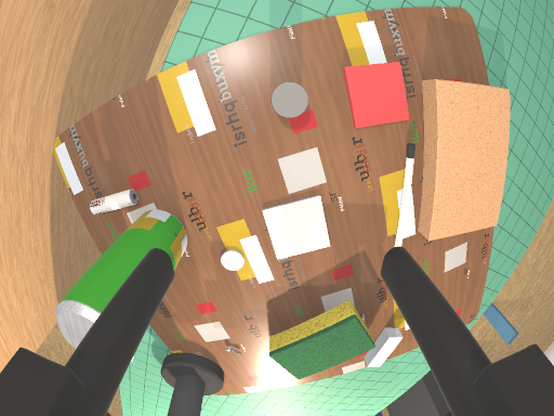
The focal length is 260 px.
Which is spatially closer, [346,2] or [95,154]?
[346,2]

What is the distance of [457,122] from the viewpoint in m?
0.176

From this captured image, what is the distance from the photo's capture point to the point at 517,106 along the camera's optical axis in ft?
0.622

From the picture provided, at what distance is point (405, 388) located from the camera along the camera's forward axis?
36.6 cm

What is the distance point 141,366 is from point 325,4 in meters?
0.497

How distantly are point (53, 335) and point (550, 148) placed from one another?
8.147 ft

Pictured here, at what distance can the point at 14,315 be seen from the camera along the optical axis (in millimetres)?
381

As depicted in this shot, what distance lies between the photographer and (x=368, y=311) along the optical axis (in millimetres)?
275

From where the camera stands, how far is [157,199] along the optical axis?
21.8 centimetres

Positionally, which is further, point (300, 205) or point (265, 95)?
point (300, 205)

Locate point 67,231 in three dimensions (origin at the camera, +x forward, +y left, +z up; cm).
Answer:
(60.9, 62.6, -7.0)

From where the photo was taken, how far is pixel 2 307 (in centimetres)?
33.5

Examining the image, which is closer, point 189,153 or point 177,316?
point 189,153

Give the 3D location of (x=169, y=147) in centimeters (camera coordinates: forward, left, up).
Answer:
(20.1, 8.9, 5.0)

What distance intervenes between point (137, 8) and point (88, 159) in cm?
60.3

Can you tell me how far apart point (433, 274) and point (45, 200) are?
782mm

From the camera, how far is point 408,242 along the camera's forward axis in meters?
0.243

